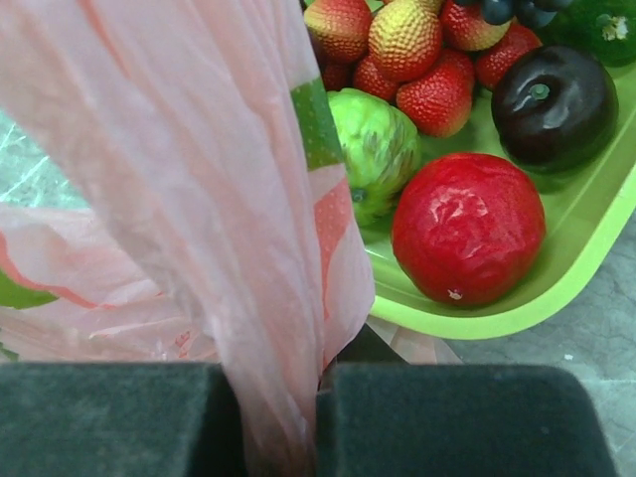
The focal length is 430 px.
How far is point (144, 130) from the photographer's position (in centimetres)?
6.2

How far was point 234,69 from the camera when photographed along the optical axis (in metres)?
0.068

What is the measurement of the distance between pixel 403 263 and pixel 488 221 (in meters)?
0.046

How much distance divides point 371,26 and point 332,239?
16.9cm

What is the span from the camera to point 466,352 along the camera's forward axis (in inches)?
9.33

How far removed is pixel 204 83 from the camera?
0.065 meters

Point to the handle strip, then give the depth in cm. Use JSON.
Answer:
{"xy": [244, 247], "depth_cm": 7.0}

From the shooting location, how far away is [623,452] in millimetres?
208

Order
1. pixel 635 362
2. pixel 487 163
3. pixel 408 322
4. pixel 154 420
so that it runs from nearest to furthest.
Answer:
1. pixel 154 420
2. pixel 408 322
3. pixel 487 163
4. pixel 635 362

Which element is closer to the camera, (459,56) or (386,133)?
(386,133)

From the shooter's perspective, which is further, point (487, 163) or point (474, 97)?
point (474, 97)

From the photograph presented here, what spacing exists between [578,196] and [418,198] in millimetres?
89

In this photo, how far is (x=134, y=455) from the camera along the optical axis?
3.0 cm

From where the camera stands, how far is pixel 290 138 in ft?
0.246

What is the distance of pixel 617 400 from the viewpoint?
0.701 ft

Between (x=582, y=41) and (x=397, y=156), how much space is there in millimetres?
136

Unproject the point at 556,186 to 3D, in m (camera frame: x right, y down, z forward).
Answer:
(0.133, -0.029, 0.230)

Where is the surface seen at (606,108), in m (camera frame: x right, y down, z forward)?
(0.139, -0.062, 0.196)
